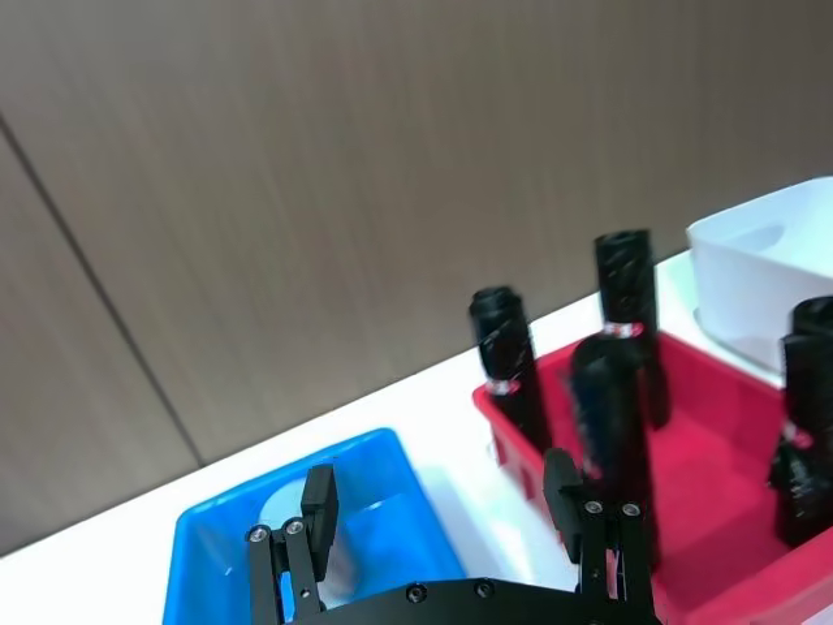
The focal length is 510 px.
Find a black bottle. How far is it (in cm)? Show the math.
Location: (496, 311)
Opposite edges: (487, 377), (535, 365)
Span in pixels = √((535 - 487)² + (377 - 365)²) = 49 px
True span ≈ 3.8 cm
Depth = focal length · true span / span in pixels = 510 · 3.8 / 49 = 39.6 cm
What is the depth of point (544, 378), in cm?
44.7
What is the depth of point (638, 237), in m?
0.398
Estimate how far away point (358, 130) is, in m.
0.509
